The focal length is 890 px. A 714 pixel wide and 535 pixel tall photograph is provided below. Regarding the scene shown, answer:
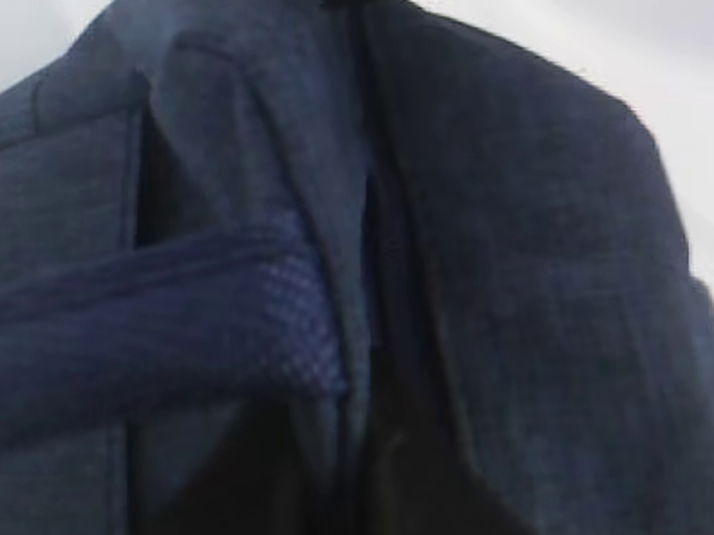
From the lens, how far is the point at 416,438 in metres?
0.095

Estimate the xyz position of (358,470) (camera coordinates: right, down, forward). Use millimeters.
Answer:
(0, 20, 89)

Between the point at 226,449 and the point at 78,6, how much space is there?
0.264 metres

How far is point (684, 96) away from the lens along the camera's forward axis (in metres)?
0.396

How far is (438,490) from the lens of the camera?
8.3 centimetres

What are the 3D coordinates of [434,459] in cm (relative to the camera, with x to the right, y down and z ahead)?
(0.8, 1.9, 9.2)

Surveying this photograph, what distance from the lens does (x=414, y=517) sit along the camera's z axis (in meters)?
0.080

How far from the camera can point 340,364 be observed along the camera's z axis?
3.69 inches

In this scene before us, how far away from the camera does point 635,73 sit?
0.390m

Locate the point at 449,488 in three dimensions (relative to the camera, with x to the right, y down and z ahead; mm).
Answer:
(8, 20, 83)

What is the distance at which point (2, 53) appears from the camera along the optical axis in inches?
11.97

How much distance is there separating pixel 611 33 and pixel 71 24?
0.751ft

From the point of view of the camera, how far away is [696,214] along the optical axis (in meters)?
0.388

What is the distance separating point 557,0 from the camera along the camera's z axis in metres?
0.383
